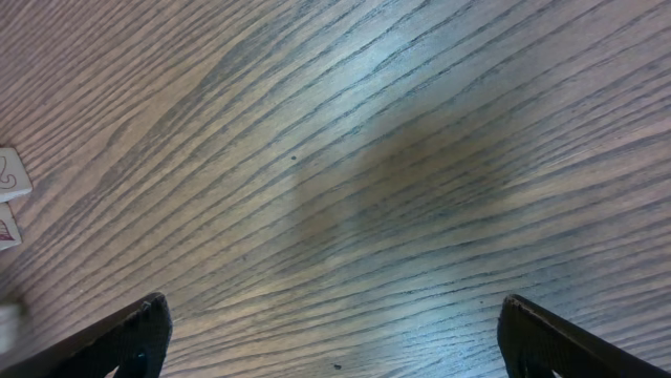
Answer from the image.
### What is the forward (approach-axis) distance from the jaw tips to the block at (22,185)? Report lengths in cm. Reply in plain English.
In the pointing direction, the distance still to close between the jaws and the block at (22,185) is 12.1 cm.

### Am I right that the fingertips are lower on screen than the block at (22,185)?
Yes.

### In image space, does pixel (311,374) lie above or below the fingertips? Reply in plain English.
In the frame, pixel (311,374) is below the fingertips.

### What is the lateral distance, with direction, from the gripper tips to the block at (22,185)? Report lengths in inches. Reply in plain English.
The off-center distance of the block at (22,185) from the gripper centerline is 7.8 in to the left.

